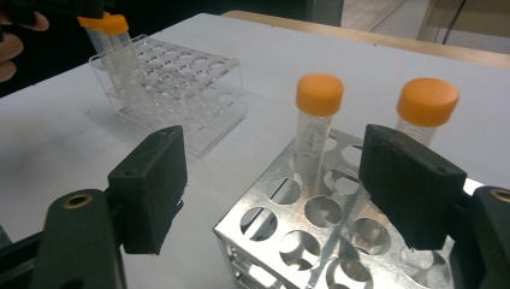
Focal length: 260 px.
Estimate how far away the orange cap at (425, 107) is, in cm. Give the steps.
Actual size ≈ 2.2 cm
Edge pixels: (420, 126), (434, 78)
Apparent size = √((434 − 420)² + (126 − 78)²) = 50 px
Distance from the camera = focal length × actual size / apparent size = 260 × 2.2 / 50 = 11.4 cm
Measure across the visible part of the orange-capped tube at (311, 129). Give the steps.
Actual size ≈ 6.2 cm
Edge pixels: (300, 186), (323, 73)
Apparent size = √((323 − 300)² + (186 − 73)²) = 115 px
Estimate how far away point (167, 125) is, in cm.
29.0
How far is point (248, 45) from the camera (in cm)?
46.2
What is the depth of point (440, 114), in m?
0.10
